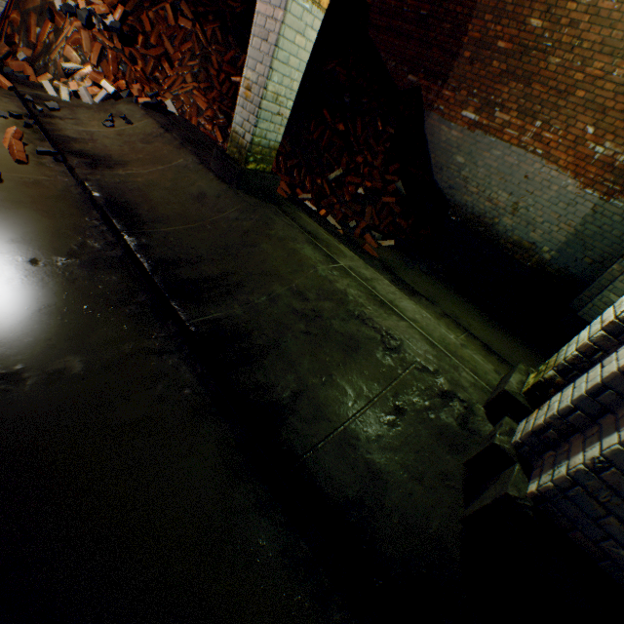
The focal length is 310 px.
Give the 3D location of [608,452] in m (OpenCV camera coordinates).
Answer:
(1.34, 0.63, 1.41)

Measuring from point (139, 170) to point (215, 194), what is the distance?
105 cm

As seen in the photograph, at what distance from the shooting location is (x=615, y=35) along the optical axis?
4.55 m

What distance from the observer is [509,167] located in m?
6.07

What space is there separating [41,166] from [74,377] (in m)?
2.94

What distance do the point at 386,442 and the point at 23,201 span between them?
3.68 metres

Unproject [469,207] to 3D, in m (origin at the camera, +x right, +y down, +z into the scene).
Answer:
(3.37, -2.24, 6.68)

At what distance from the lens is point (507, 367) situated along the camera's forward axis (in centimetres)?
377

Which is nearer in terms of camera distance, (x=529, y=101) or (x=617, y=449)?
(x=617, y=449)

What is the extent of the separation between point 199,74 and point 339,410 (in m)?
6.41

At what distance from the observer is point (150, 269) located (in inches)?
102

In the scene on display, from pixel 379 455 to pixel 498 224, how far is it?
20.2ft

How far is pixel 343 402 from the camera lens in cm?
222

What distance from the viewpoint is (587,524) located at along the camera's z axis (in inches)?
59.5

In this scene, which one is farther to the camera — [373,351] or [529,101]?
[529,101]

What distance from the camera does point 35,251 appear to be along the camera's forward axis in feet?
7.91

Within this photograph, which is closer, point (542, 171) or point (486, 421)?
point (486, 421)

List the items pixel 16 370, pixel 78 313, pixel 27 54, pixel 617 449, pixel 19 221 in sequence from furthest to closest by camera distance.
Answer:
pixel 27 54 → pixel 19 221 → pixel 78 313 → pixel 16 370 → pixel 617 449

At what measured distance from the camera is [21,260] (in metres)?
2.29

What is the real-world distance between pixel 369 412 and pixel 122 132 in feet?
16.2

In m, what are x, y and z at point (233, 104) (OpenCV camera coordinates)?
(-1.45, -3.82, 5.76)

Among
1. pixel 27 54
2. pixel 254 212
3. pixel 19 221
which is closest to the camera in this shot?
pixel 19 221

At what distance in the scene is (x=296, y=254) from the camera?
122 inches
